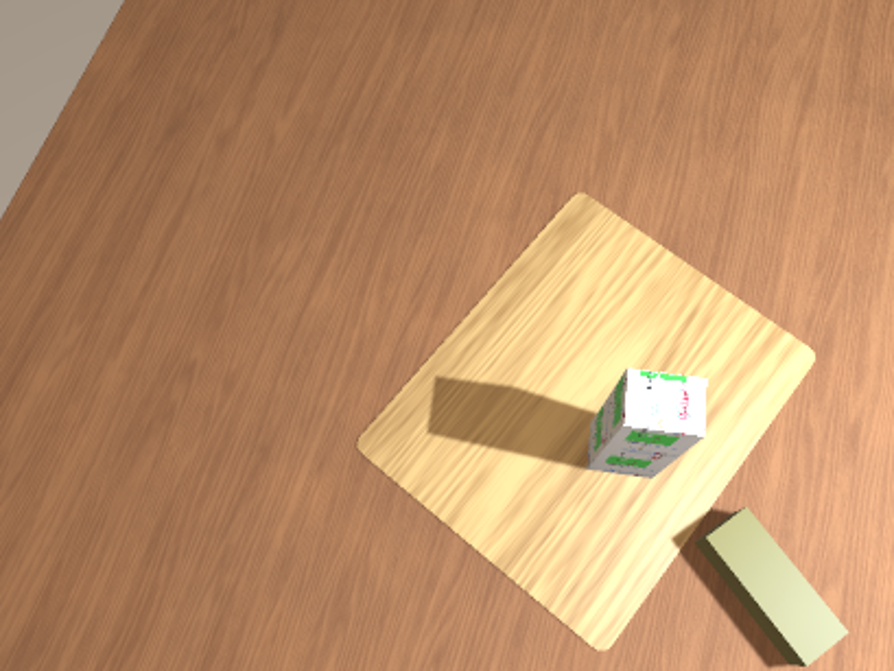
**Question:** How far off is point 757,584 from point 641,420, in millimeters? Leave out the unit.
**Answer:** 178

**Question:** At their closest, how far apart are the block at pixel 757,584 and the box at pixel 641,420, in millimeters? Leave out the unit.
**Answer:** 57

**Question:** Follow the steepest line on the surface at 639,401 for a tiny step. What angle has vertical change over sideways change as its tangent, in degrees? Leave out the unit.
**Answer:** 0

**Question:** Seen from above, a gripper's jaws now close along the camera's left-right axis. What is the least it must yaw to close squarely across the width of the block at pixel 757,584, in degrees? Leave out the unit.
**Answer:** 35

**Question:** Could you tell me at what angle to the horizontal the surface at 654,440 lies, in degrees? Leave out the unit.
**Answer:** 89

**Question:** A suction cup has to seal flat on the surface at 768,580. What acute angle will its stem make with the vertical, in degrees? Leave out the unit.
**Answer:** 0

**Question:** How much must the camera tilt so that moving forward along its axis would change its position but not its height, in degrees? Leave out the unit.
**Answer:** 69

